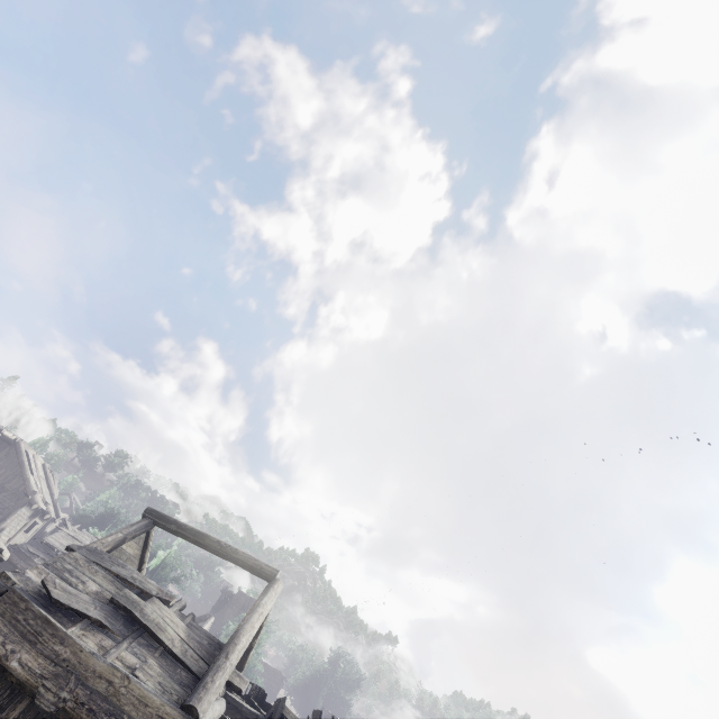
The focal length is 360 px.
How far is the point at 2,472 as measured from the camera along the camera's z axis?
2944 cm

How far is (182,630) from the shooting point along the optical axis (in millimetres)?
8172

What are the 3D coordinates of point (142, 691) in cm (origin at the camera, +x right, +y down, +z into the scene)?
(-388, 592, 641)

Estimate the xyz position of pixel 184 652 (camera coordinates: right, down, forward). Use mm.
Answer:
(-3719, 6229, 7652)

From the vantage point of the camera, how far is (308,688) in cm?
4809

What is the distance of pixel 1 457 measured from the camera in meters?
30.1

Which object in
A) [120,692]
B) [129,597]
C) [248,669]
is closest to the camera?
[120,692]

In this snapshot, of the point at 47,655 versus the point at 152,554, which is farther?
the point at 152,554

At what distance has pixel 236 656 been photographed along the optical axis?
313 inches

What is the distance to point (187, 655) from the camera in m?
7.61

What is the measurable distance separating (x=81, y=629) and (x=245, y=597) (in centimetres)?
4574

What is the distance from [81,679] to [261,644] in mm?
36730

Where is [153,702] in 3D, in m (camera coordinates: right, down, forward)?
(-3.64, 6.05, 6.34)

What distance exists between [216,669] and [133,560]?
650 cm

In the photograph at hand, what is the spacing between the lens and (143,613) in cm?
787

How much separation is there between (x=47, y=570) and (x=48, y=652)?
6.72ft

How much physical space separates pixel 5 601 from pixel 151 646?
2.84 m

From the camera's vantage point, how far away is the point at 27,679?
20.2ft

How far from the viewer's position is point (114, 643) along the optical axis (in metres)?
7.11

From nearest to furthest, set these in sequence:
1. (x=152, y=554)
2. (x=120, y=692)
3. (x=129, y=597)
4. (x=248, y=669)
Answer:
(x=120, y=692) → (x=129, y=597) → (x=248, y=669) → (x=152, y=554)

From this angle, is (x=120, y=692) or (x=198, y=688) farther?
(x=198, y=688)

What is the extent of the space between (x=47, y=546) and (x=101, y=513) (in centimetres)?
1856

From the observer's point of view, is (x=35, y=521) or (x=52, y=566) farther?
(x=35, y=521)
